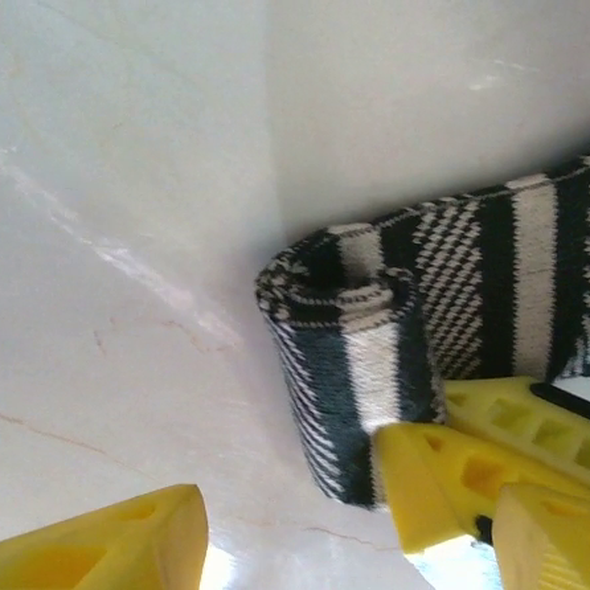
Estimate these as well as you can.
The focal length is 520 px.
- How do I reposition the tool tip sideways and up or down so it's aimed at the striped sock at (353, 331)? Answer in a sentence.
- In the plane at right angles to the fingers, the tool must move to align with the striped sock at (353, 331) by 0.0 inches to the right and 0.9 inches up.
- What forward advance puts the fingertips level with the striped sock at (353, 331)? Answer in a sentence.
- The forward distance from the fingertips along the approach axis to the striped sock at (353, 331) is 0.9 inches.
